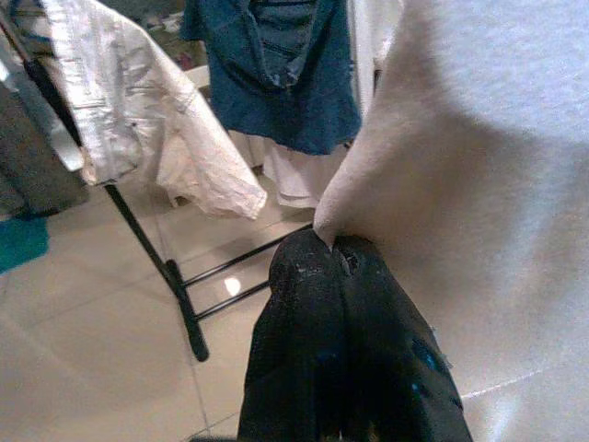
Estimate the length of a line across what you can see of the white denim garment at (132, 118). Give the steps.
Physical size ≈ 21.5 cm
Edges: (84, 151), (190, 81)
Apparent size = sqrt((190 - 84)^2 + (151 - 81)^2) = 127 px
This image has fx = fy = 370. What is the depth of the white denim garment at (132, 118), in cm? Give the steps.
Distance = focal length * physical size / apparent size = 370 * 21.5 / 127 = 62.6 cm
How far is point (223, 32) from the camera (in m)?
0.767
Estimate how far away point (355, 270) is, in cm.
7.0
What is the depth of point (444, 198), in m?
0.075
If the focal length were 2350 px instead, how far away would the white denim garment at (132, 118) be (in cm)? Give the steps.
Distance = focal length * physical size / apparent size = 2350 * 21.5 / 127 = 397.8 cm
